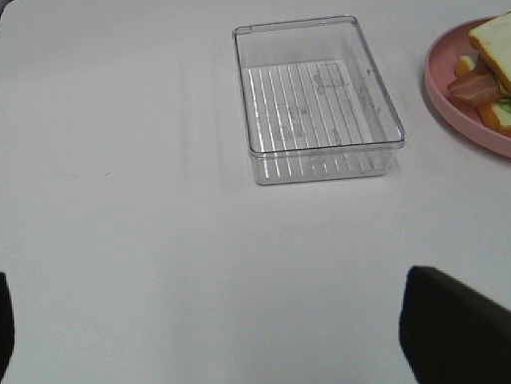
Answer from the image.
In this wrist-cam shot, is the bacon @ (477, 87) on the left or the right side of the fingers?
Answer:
Going by the photo, right.
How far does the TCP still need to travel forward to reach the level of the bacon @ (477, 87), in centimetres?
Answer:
36.0cm in the pointing direction.
